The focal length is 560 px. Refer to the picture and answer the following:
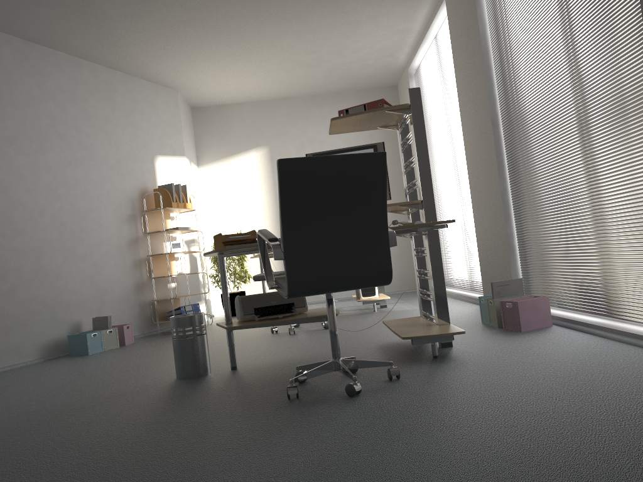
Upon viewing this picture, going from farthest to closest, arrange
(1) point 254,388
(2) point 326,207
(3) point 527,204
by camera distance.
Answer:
(3) point 527,204 > (1) point 254,388 > (2) point 326,207

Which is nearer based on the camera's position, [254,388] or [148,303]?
[254,388]

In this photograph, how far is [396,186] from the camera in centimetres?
802

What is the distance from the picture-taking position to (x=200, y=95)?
24.6ft

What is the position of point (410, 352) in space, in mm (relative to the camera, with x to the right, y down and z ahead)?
(527, 657, 3281)

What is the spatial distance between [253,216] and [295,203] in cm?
566

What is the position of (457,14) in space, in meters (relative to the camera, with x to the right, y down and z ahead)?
(1.21, -2.02, 4.96)

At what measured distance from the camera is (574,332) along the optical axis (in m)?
3.29

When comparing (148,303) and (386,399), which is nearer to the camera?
(386,399)

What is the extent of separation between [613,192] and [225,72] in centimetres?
498

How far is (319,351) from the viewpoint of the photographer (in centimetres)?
372

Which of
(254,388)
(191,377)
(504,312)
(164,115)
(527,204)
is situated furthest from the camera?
(164,115)

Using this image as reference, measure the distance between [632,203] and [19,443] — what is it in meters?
3.03

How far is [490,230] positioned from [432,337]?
6.82 feet

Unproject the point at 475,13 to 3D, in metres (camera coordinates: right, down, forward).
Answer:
(1.25, -1.85, 4.52)

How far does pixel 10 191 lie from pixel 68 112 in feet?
3.61

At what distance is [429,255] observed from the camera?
3.31 m

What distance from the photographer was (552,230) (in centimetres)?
372

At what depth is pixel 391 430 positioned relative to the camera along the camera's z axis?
1.89 metres

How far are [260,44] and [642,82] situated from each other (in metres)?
4.26

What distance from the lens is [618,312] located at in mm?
3044

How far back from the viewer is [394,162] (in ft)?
26.4

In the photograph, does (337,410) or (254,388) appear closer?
(337,410)
